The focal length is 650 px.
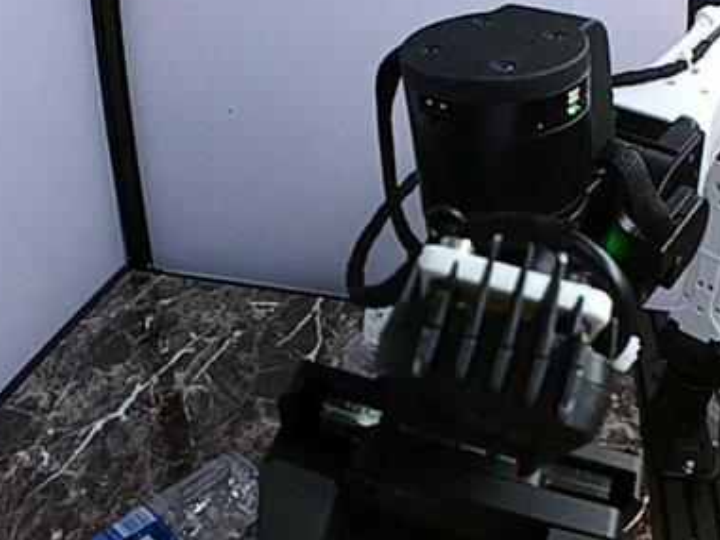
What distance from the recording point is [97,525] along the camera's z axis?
1.738ft

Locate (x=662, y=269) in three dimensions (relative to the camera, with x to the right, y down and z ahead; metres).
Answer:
(0.116, 0.000, 0.231)

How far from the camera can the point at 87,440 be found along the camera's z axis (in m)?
0.623

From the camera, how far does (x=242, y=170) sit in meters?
0.892

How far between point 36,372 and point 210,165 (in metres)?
0.378

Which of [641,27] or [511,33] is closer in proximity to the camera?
[511,33]

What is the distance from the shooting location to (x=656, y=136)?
0.865 feet

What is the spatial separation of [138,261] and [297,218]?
28.0cm

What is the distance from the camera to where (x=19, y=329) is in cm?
73.1

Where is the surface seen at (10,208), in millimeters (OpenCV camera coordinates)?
(-413, -74, 691)

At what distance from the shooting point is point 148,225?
980 mm

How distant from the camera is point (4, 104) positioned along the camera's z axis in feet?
2.149

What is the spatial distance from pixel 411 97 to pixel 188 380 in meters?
0.599

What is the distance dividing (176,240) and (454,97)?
2.848 ft

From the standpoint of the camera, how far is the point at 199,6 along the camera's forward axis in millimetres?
785

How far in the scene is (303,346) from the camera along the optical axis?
0.774m

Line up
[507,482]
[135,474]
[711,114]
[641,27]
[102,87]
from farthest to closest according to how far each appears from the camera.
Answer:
[102,87], [641,27], [135,474], [711,114], [507,482]

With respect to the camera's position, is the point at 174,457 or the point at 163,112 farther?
the point at 163,112

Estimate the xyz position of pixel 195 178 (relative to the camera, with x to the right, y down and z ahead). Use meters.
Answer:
(-0.238, -0.133, 0.916)

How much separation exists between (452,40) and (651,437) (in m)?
0.588

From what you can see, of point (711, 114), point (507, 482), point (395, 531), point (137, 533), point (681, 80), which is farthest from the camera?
point (137, 533)

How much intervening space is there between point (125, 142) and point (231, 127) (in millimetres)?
168

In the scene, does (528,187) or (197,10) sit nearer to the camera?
(528,187)
